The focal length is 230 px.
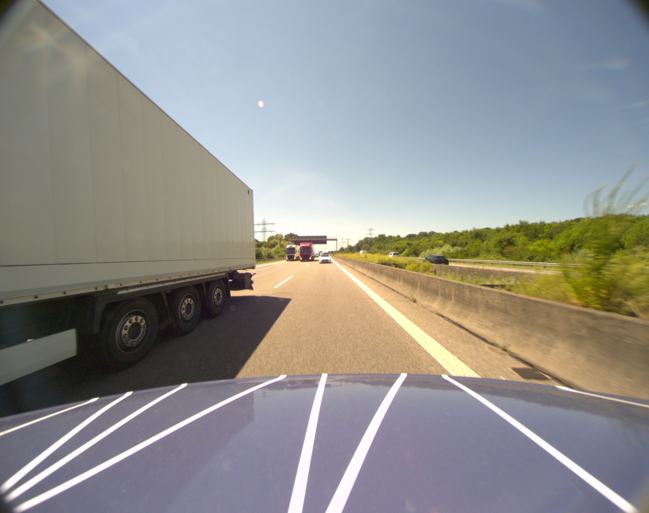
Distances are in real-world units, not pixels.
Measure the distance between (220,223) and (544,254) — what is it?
38.1 metres

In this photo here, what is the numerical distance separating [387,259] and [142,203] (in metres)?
15.8

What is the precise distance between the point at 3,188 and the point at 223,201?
14.5ft

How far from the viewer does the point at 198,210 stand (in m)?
5.03

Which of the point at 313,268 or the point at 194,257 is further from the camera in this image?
the point at 313,268

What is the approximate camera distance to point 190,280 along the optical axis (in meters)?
4.72

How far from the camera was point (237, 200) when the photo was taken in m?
7.40

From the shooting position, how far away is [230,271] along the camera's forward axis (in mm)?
6636

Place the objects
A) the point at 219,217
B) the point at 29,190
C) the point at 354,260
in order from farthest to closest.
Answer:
the point at 354,260 > the point at 219,217 > the point at 29,190

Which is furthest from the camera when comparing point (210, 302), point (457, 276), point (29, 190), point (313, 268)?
point (313, 268)

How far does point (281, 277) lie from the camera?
56.1ft

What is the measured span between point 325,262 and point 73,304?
3395 cm

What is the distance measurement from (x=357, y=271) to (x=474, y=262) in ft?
91.9

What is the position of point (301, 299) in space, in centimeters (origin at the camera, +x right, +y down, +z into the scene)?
(-85, 156, 843)

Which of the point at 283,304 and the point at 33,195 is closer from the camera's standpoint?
the point at 33,195

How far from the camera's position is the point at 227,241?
21.3 ft

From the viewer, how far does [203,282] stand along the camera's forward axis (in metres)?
5.22

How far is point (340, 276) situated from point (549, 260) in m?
29.4

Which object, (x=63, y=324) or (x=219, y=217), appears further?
(x=219, y=217)

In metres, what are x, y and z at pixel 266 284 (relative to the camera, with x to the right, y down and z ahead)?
(-3.23, 1.58, 12.99)

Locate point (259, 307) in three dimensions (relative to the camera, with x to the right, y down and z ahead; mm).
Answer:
(-2075, 1609, 7341)

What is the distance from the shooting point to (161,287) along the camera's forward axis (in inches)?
150

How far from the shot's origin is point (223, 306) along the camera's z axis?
20.6 feet
